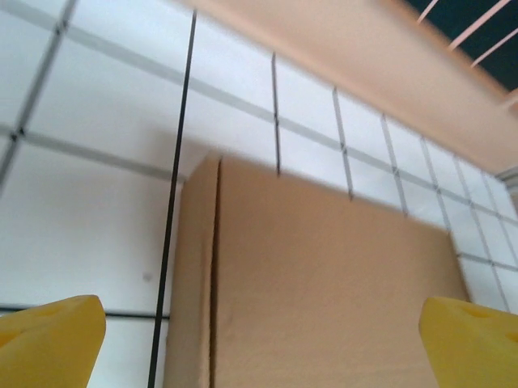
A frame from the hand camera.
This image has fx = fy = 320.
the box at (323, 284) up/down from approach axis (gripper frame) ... down by 7 cm
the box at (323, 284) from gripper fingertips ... 13 cm
